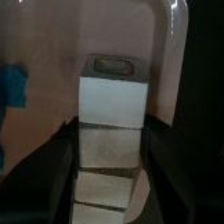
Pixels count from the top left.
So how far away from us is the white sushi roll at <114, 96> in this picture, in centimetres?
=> about 11.9 centimetres
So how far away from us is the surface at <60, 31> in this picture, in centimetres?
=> about 14.1 centimetres
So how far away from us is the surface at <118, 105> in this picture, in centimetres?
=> about 12.1 centimetres
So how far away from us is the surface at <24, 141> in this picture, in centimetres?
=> about 17.1 centimetres
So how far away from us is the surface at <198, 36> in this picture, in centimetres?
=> about 14.4 centimetres
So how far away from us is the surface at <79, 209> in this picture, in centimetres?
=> about 14.3 centimetres
